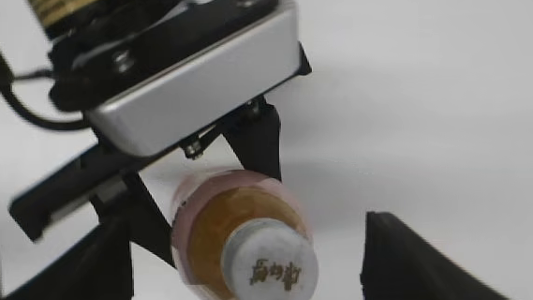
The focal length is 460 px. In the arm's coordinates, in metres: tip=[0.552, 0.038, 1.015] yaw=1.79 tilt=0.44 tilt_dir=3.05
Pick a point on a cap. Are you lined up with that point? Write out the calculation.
Cap: at (268, 272)
Where the gripper would land: (233, 225)
Offset right in the picture ~ 0.010 m
Offset up in the picture ~ -0.014 m
Picture right, in the arm's axes = (cos(yaw), sin(yaw)) = (cos(1.79), sin(1.79)) = (-0.217, 0.976)
Picture up, in the arm's axes = (-sin(yaw), cos(yaw)) = (-0.976, -0.217)
Move = offset right * picture right + offset up * picture up = 0.010 * (-0.217, 0.976) + (-0.014) * (-0.976, -0.217) = (0.011, 0.013) m
New position = tip + move = (0.552, 0.038) + (0.011, 0.013) = (0.563, 0.051) m
Distance to move = sqrt(0.011**2 + 0.013**2) = 0.017 m
Lined up (within 0.02 m)? 0.017 < 0.02, so yes
